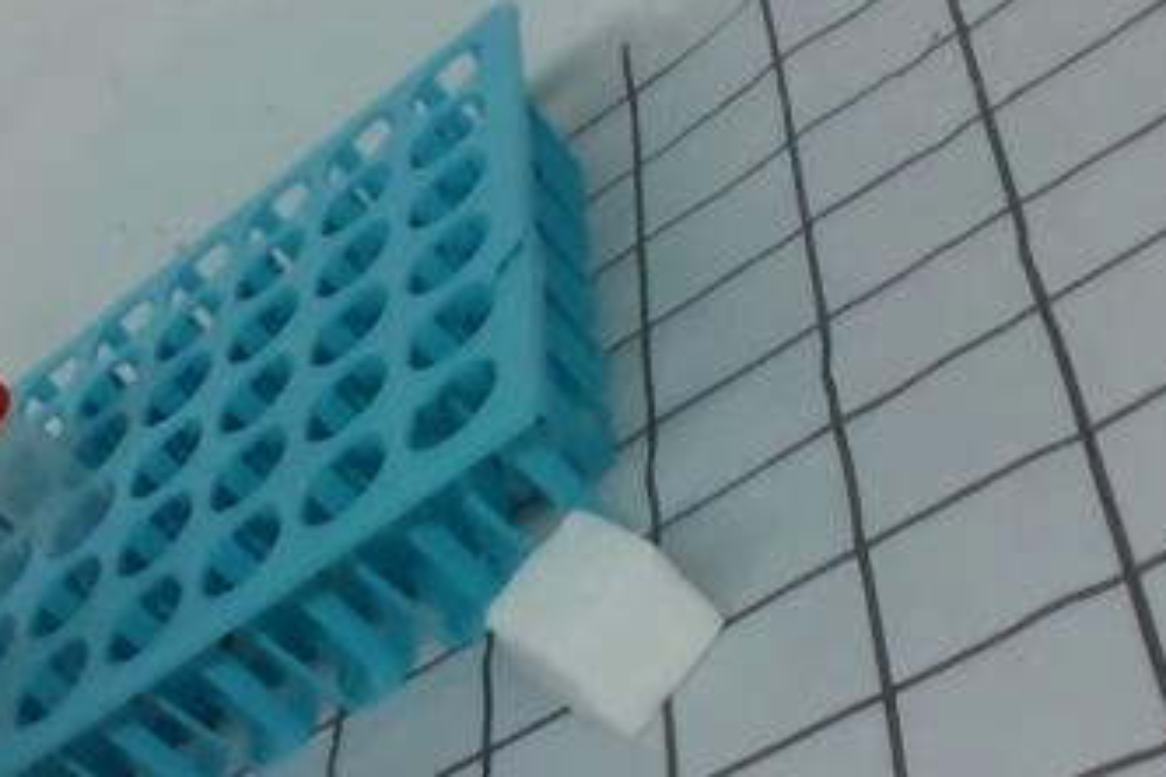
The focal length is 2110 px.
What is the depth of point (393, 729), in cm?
46.3
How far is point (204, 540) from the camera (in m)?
0.47
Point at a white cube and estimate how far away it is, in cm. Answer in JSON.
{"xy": [600, 610], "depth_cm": 40.1}
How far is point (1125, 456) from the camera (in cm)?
36.6
